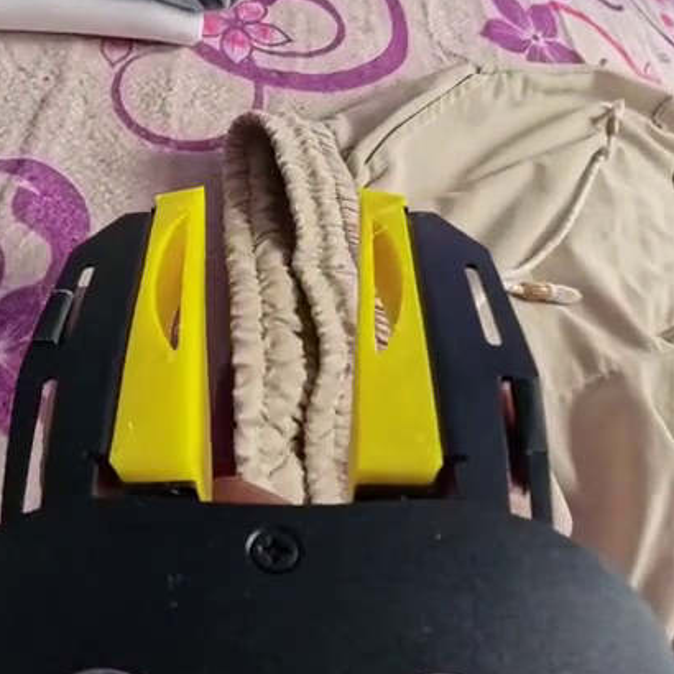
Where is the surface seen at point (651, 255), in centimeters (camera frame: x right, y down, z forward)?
(31.2, -5.9, 40.0)

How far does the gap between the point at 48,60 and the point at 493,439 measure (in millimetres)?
317

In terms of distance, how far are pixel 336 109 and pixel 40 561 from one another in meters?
0.318

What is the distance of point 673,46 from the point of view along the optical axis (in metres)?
0.632

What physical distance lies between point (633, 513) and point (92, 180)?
0.396 meters

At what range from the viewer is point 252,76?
282mm

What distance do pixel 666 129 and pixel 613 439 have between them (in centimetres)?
44.4

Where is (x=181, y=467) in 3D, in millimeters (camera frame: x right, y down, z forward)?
(-23, 21, 70)

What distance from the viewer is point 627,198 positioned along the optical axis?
15.85 inches

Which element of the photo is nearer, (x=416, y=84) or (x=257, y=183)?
(x=257, y=183)

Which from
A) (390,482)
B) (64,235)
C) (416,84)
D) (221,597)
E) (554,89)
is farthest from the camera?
(554,89)

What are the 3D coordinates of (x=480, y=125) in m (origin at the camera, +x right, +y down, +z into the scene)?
(0.118, -0.159, 0.330)

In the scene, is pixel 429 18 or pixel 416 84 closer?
pixel 416 84

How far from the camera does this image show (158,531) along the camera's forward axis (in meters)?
0.056

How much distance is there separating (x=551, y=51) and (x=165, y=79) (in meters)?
0.447

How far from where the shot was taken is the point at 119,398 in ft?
0.244

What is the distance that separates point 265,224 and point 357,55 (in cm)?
20.6

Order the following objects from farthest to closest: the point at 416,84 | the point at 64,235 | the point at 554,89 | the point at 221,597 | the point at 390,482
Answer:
the point at 554,89 → the point at 416,84 → the point at 64,235 → the point at 390,482 → the point at 221,597

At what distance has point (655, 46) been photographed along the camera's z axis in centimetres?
59.1

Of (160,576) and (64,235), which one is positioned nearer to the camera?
(160,576)

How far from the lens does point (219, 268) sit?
0.235m

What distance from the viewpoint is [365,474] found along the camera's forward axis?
7.3cm

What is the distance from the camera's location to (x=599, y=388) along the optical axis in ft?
1.014
